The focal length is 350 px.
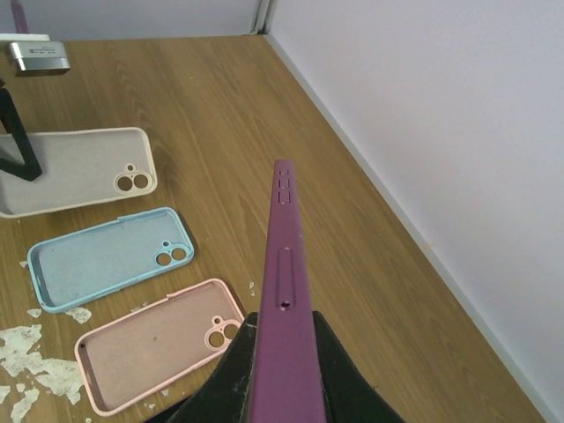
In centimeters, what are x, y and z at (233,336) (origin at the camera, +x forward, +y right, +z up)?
(35.9, -5.3, -12.9)

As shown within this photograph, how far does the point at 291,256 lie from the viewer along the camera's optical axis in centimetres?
9.1

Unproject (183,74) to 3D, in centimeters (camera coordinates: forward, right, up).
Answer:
(55.4, -16.1, 22.3)

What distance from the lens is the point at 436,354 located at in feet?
1.38

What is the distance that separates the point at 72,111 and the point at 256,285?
0.34 m

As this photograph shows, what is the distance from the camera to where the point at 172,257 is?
1.259 feet

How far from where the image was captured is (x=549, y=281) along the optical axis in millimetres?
401

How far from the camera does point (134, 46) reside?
55.5cm

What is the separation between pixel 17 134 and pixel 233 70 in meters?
0.37

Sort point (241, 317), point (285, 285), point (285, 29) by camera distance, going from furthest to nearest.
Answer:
1. point (285, 29)
2. point (241, 317)
3. point (285, 285)

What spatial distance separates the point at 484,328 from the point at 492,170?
8.63 inches

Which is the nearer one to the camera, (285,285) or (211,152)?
(285,285)

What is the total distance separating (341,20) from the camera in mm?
548

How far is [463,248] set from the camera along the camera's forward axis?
0.48m

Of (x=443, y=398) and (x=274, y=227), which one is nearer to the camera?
(x=274, y=227)

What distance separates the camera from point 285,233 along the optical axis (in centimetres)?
10.1

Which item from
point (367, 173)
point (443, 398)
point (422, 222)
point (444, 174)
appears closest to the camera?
point (443, 398)

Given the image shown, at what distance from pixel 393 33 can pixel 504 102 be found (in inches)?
7.20

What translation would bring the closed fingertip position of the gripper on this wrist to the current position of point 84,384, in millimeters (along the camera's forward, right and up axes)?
(205, -176, -118)

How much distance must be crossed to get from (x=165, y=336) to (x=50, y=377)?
98mm

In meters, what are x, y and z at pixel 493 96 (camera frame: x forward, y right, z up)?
(0.394, 0.242, 0.134)

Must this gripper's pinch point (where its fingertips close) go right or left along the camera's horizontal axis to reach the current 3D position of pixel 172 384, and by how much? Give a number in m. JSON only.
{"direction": "left", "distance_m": 0.104}

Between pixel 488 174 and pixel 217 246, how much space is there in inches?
13.57

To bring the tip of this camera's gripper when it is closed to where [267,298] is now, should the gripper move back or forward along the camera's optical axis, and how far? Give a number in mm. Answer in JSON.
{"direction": "back", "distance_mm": 19}

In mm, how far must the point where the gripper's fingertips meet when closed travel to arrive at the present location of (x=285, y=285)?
22

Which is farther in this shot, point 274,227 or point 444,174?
point 444,174

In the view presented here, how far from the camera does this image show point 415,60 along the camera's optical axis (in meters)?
0.46
